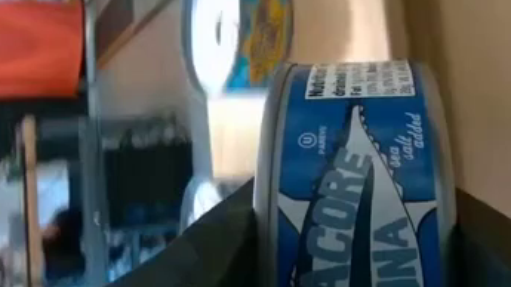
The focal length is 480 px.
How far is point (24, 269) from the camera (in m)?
2.54
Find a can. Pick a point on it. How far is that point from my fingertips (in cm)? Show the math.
Where the fingertips would meet: pixel (345, 199), depth ≈ 11.0 cm
Can: pixel (354, 191), depth ≈ 7.8 cm
Forward = object depth - fingertip depth = 7.8 - 11.0 = -3.2 cm
Right of the fingertips ≈ -0.1 cm
Down from the fingertips ≈ -0.7 cm
Straight-line distance = sqrt(forward^2 + right^2 + down^2) = sqrt((-3.2)^2 + (-0.1)^2 + (-0.7)^2) = 3.3 cm
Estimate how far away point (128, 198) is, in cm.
261.6
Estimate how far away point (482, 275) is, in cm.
7.1
